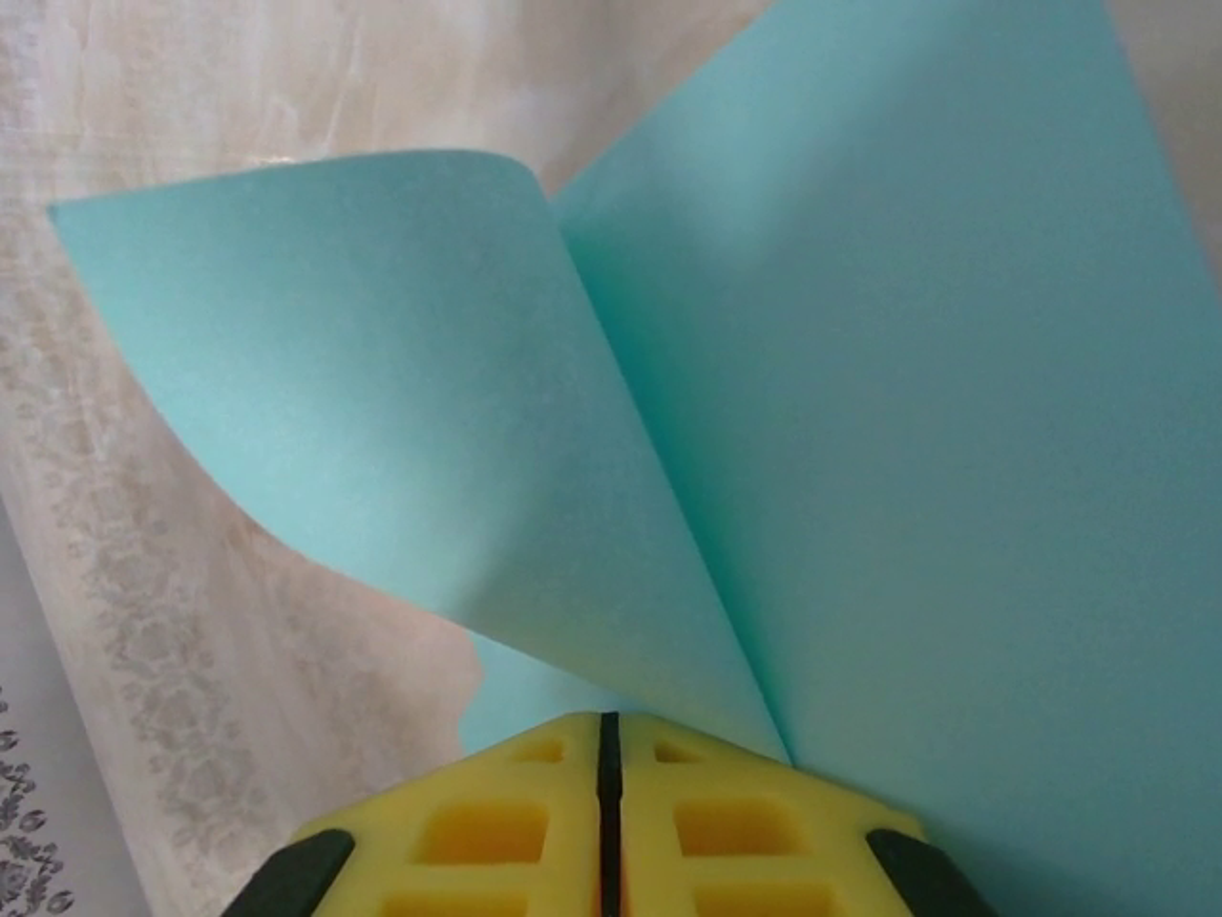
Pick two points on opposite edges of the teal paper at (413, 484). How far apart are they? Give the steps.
Real size ~ 3.2 cm
Endpoints: (286, 540), (627, 391)
Size in pixels = sqrt((627 - 286)**2 + (540 - 391)**2) = 372 px
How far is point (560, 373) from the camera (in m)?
0.062
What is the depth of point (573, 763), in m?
0.076
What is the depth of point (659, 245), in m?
0.072
